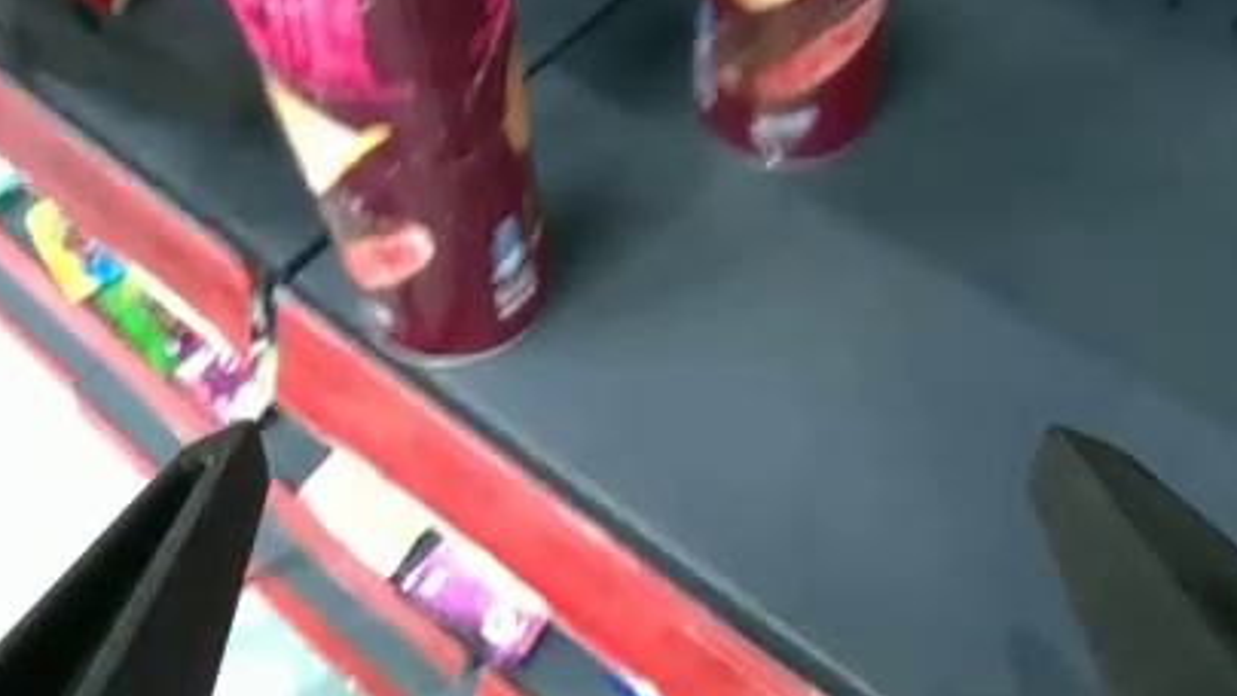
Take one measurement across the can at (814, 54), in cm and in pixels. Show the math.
Physical size ≈ 6.2 cm
Endpoints: (694, 54), (884, 54)
Size in pixels = 884 − 694 = 190 px
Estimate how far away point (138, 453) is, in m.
1.320
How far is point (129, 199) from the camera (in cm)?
39.4
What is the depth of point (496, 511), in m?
0.320
